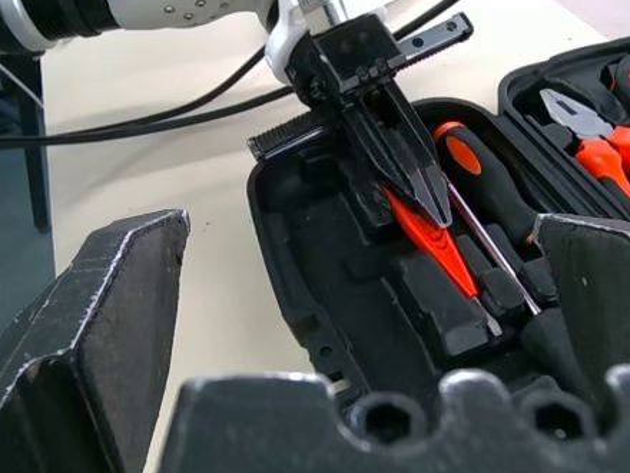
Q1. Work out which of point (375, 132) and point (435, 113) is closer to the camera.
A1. Point (375, 132) is closer to the camera.

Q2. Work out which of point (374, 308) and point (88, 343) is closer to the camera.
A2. Point (88, 343) is closer to the camera.

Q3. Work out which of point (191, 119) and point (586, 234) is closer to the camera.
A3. Point (586, 234) is closer to the camera.

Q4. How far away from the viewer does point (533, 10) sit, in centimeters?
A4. The camera is 42 cm from point (533, 10).

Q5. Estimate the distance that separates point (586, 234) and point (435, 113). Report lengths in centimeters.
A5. The distance is about 24 cm.

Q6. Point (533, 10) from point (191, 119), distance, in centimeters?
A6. That's roughly 27 cm.

